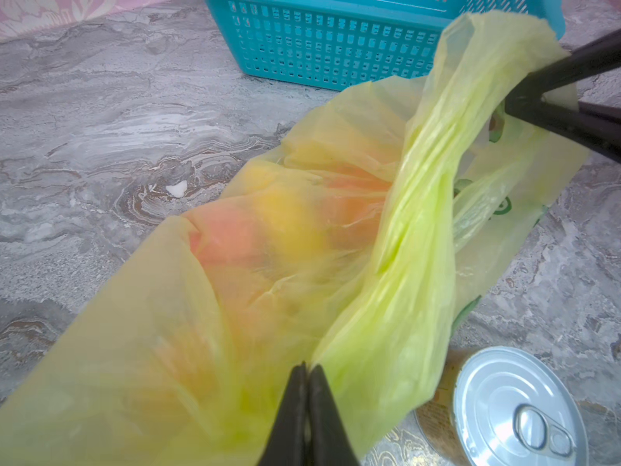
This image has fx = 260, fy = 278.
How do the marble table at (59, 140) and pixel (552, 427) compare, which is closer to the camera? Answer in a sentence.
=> Out of the marble table at (59, 140) and pixel (552, 427), closest to the camera is pixel (552, 427).
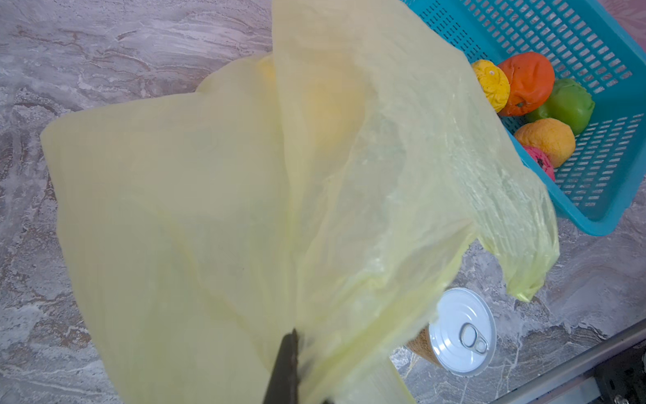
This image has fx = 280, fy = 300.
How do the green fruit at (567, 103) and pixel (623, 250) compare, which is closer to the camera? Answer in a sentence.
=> Out of the green fruit at (567, 103) and pixel (623, 250), closest to the camera is the green fruit at (567, 103).
